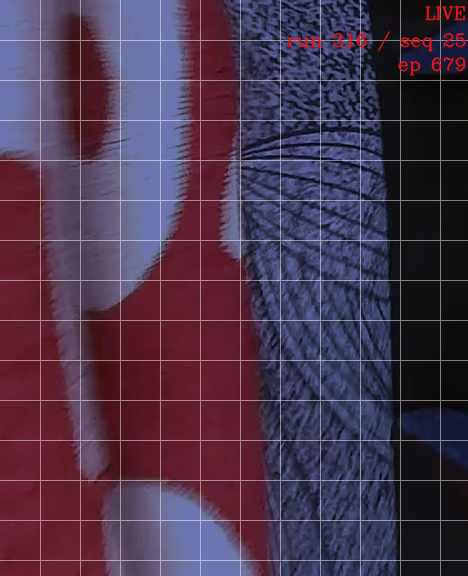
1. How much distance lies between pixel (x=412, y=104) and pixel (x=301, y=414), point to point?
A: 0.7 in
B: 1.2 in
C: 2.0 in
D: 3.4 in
D
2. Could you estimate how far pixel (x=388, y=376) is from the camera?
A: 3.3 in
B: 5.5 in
B
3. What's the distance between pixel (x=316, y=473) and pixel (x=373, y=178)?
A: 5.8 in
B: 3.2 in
B
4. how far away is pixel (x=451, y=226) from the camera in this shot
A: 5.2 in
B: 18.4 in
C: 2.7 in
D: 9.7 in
A
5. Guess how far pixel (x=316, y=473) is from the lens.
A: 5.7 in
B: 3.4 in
A
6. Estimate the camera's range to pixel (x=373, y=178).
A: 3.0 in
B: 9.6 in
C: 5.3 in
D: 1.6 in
C
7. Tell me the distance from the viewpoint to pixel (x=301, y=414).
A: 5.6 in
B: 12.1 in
A
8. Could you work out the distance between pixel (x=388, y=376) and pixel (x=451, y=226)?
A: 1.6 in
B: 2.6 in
A
